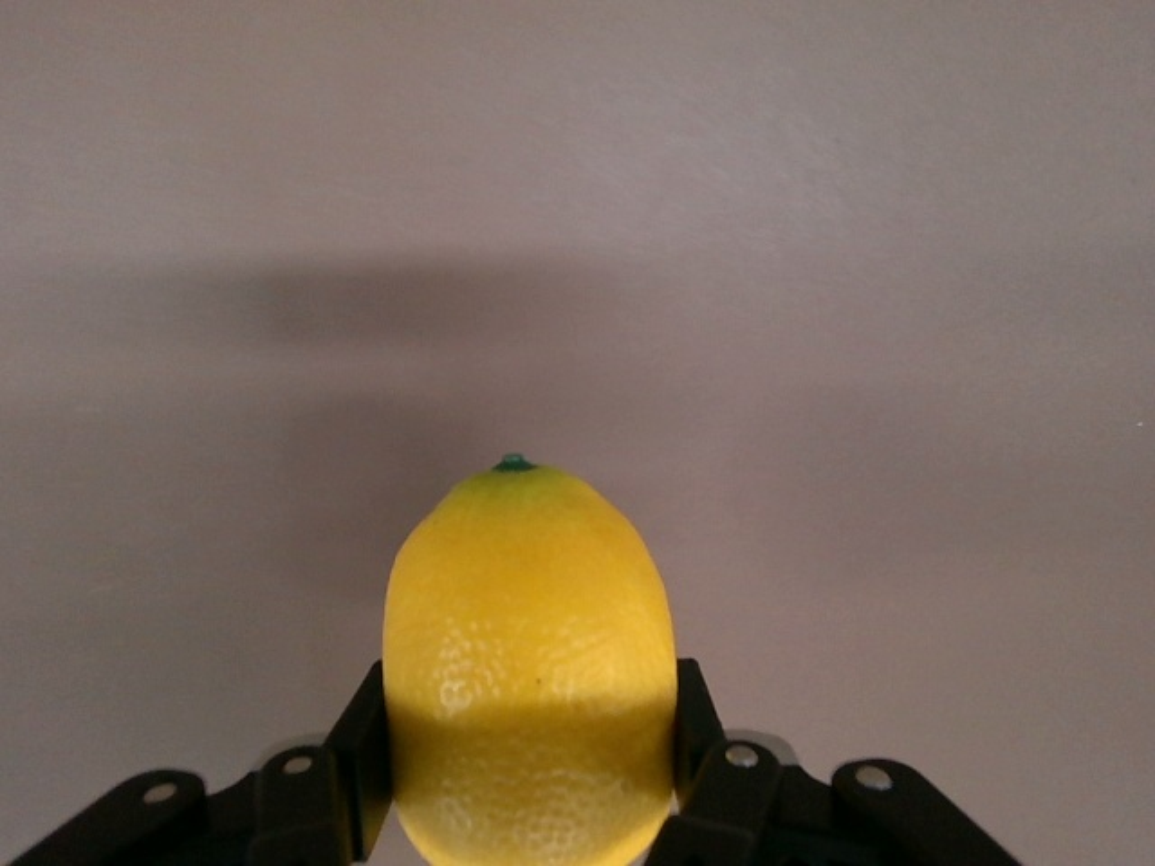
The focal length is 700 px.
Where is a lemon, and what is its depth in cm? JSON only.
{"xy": [531, 663], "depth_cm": 12.0}
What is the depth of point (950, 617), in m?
0.32
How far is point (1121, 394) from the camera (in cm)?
29.0
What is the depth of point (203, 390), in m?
0.28
